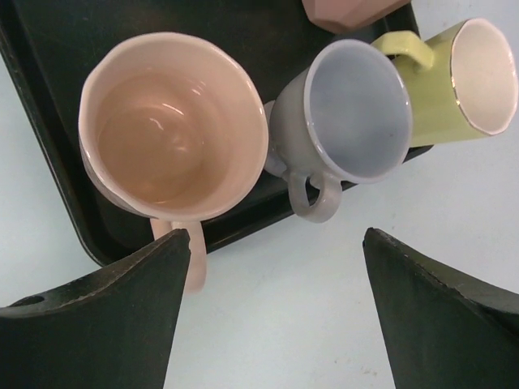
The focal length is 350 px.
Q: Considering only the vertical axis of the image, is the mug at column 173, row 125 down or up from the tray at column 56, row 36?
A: down
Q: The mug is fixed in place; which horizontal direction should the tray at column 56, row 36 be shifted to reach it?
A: right
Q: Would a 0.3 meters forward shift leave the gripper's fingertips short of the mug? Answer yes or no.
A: no
